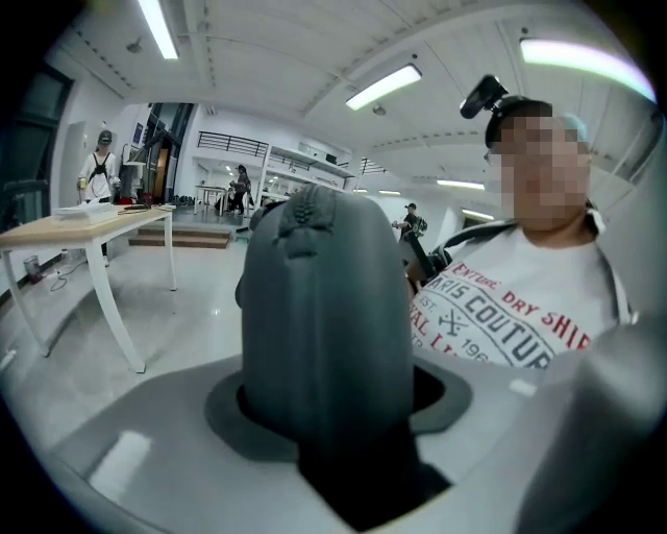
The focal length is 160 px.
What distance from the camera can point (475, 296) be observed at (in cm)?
18.7

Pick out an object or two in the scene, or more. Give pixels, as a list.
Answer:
- dark grey case [323, 302]

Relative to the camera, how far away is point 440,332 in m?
0.20

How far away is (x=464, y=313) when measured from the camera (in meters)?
0.19

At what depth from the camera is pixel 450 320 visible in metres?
0.20
